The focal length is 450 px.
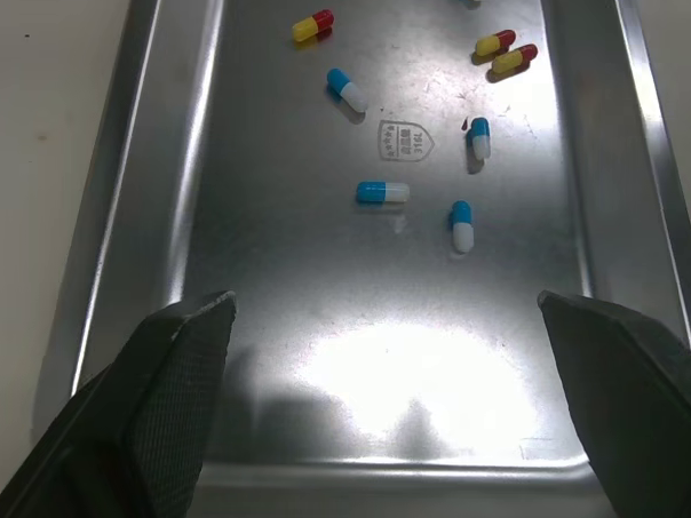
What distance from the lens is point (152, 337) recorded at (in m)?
0.070

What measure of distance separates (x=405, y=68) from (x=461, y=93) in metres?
0.027

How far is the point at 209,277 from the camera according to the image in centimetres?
15.9

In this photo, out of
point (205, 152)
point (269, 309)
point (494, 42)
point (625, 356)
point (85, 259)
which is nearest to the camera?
point (625, 356)

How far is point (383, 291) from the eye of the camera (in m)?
0.162

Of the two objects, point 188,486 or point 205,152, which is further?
point 205,152

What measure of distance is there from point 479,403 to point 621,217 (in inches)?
3.50

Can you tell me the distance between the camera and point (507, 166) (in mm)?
184

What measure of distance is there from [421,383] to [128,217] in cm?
11.3

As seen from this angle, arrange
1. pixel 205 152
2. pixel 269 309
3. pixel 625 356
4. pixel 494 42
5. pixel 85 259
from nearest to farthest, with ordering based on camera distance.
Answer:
1. pixel 625 356
2. pixel 85 259
3. pixel 269 309
4. pixel 205 152
5. pixel 494 42

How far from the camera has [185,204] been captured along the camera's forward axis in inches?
6.64

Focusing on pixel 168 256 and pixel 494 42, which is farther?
pixel 494 42

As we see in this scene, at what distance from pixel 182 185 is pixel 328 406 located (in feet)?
0.319

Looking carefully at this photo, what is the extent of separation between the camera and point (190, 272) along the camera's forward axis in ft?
0.524

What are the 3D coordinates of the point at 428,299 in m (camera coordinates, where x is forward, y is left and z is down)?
(0.162, -0.030, 0.015)

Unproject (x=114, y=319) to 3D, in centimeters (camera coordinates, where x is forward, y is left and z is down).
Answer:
(13.9, 7.1, 1.9)

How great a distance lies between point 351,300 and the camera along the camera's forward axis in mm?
160

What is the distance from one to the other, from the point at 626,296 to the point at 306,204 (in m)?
0.122

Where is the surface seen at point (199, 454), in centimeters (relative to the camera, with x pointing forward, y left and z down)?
(7.8, 2.6, 3.4)

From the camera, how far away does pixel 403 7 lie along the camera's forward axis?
8.38 inches

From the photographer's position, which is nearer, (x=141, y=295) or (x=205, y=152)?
(x=141, y=295)

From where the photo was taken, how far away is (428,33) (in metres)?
0.208

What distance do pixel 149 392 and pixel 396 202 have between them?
0.130m
